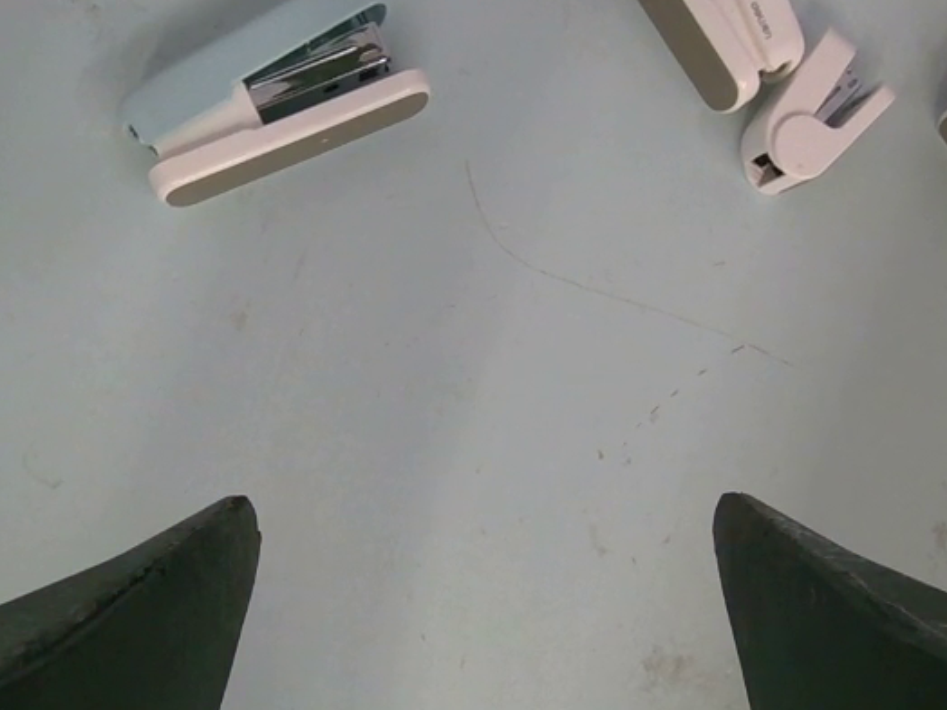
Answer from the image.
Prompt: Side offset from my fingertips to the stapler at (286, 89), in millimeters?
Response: left 71 mm

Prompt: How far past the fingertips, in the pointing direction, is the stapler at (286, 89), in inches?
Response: 7.1 in

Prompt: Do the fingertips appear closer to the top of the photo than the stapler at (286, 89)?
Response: no

